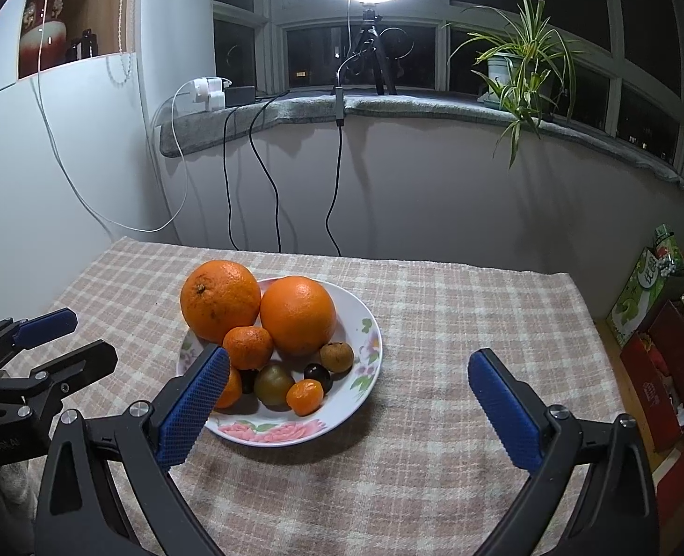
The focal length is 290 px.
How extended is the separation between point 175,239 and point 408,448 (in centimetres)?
71.6

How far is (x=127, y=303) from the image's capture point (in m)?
0.316

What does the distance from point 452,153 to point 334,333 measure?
36.0 cm

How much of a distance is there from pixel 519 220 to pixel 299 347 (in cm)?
47.5

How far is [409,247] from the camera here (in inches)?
21.86

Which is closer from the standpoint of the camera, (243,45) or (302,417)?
(302,417)

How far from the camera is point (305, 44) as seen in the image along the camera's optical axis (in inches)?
36.60

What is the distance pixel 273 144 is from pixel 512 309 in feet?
1.531

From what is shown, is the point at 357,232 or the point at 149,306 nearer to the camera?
the point at 149,306

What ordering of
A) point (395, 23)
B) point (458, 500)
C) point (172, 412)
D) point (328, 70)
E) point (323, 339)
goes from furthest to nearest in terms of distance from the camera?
point (328, 70), point (395, 23), point (323, 339), point (458, 500), point (172, 412)

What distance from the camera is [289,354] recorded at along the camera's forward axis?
0.745 ft

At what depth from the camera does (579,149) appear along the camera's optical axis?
344mm

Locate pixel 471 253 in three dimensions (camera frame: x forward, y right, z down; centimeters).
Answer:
(53.4, 25.9, -4.7)

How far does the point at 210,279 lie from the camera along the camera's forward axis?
0.218m

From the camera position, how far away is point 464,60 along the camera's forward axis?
820 mm

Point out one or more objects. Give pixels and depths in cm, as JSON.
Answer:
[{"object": "small fruit", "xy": [275, 384], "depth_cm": 20.3}, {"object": "checked tablecloth", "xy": [460, 326], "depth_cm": 27.8}, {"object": "floral plate", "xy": [364, 346], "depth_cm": 23.4}]

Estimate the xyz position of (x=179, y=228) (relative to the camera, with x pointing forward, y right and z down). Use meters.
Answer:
(0.645, -0.417, -0.123)

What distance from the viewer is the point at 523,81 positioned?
263 mm
